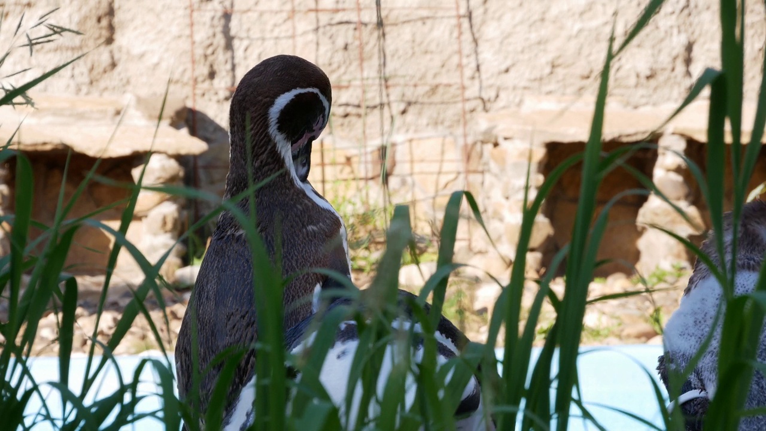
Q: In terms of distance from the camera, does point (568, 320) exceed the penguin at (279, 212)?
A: no
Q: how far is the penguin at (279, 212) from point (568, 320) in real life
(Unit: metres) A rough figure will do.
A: roughly 0.55 m
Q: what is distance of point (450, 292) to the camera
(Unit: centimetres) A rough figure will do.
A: roughly 115 cm
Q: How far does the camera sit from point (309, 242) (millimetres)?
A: roughly 1546 mm
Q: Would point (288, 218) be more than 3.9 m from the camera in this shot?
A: no
